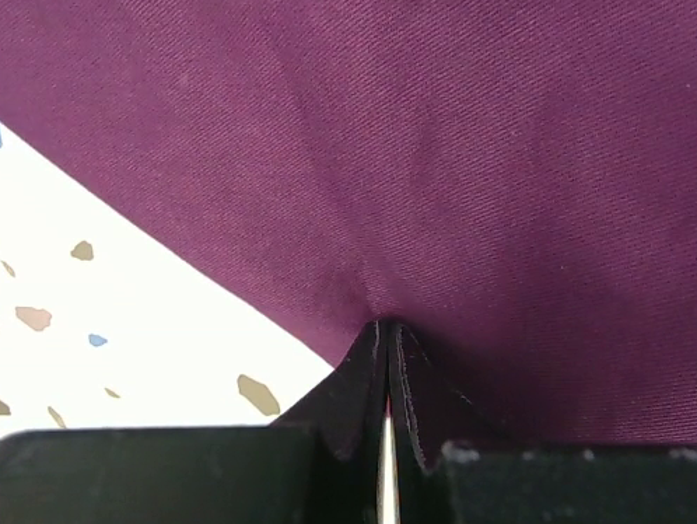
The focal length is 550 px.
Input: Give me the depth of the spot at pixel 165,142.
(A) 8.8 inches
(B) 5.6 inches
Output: (B) 5.6 inches
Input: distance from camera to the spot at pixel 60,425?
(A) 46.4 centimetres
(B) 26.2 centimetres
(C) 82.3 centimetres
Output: (B) 26.2 centimetres
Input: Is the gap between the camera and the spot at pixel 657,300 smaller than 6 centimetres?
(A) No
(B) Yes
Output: (A) No
